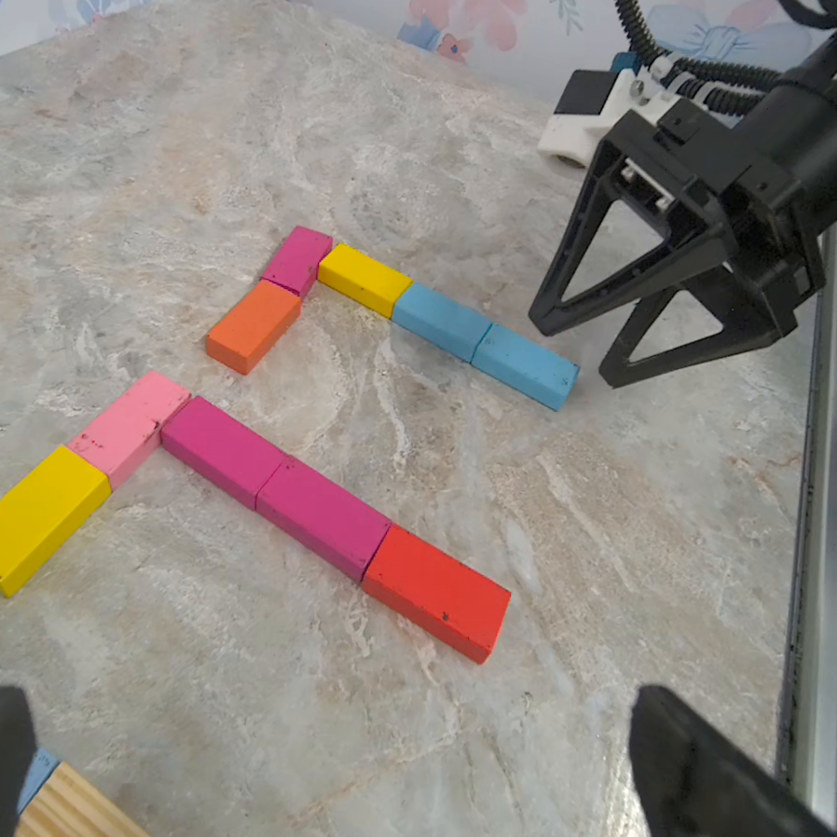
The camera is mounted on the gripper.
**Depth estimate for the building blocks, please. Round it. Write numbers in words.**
twenty-nine centimetres

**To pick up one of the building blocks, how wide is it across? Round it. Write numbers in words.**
three centimetres

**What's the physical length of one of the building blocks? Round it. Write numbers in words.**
six centimetres

